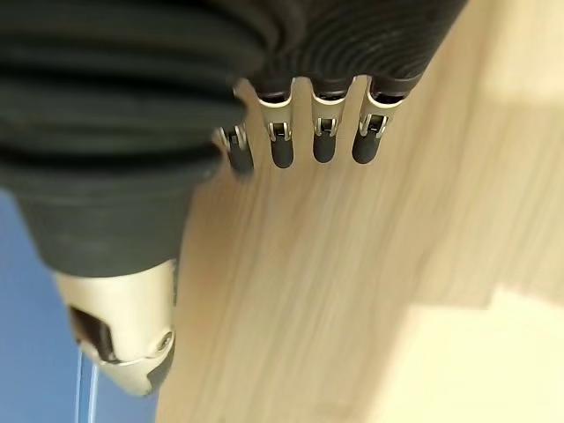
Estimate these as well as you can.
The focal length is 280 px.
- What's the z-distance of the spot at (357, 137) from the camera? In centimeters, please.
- about 14 cm
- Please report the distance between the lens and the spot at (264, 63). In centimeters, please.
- about 7 cm
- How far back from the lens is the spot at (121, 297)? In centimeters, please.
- about 7 cm
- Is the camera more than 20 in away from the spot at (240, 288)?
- no
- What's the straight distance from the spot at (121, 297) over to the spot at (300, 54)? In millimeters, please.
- about 75 mm
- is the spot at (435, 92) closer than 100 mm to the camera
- no
